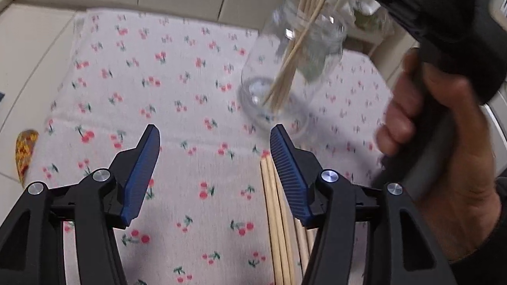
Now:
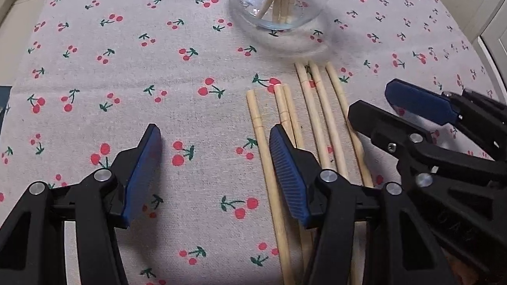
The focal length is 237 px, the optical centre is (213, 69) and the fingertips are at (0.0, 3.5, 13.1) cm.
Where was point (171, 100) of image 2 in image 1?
[199, 155]
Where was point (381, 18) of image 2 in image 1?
[343, 114]
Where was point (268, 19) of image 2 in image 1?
[266, 108]
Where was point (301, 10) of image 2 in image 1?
[288, 104]
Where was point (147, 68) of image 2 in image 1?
[181, 129]
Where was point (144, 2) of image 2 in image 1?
[177, 75]
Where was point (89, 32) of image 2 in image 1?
[132, 87]
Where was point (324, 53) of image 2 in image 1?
[300, 137]
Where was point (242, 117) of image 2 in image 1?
[245, 171]
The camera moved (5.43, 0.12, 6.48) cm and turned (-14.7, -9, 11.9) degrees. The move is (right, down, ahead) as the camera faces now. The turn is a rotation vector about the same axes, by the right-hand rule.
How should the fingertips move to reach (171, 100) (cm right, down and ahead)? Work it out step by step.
In image 1: (199, 155)
Lens distortion: small
With the camera's turn undone = (199, 155) rotated by (14.7, 9, -11.9) degrees = (247, 89)
Disparity in x = 247 - 171 = 76 px
Pixels from centre = 247 - 213 = 34 px
Depth = (focal length * move right - pixels from centre * move ahead) / disparity = (237 * 5.43 - 34 * 6.48) / 76 = (1286.91 - 220.32) / 76 = 1066.59 / 76 = 14.0 cm
Right of the camera = (x - centre x) * depth / focal length = (171 - 213) * 14.0 / 237 = -2.5 cm
Down from the camera = (y - centre y) * depth / focal length = (100 - 69) * 14.0 / 237 = 1.8 cm
Offset = (right, down, depth) - fingertips = (-2.5, 1.8, 14.0) - (0.0, 3.5, 13.1) = (-2.5, -1.7, 0.9) cm
Between the fingers? maybe
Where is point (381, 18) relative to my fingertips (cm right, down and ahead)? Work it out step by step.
In image 1: (343, 114)
Lens distortion: too large to triangulate
Depth: about 18.7 cm
Right of the camera: about 16.5 cm
Down from the camera: about -5.1 cm
Offset = (right, down, depth) - fingertips = (16.5, -5.1, 18.7) - (0.0, 3.5, 13.1) = (16.5, -8.6, 5.6) cm
Between the fingers? no
